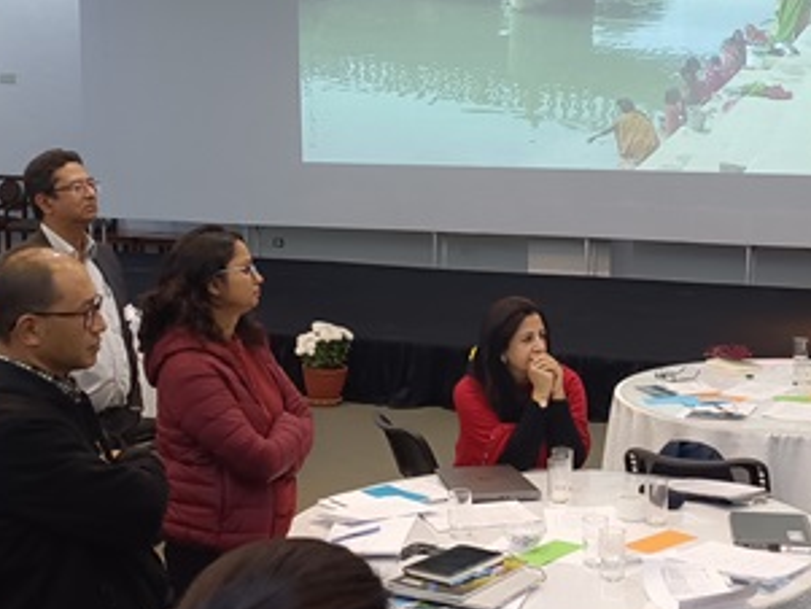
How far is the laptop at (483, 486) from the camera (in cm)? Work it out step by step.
Edge pixels: (442, 485), (536, 483)
Physical span ≈ 23.9 cm
Apparent span = √((536 − 442)² + (485 − 483)²) = 94 px
Focal length ≈ 1390 px
Depth = focal length × physical span ÷ apparent span = 1390 × 23.9 ÷ 94 = 353.4 cm
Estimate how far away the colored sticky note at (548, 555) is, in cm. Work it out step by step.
Edge pixels: (528, 566), (578, 543)
Physical span ≈ 12.5 cm
Apparent span = √((578 − 528)² + (566 − 543)²) = 55 px
Depth = focal length × physical span ÷ apparent span = 1390 × 12.5 ÷ 55 = 315.9 cm
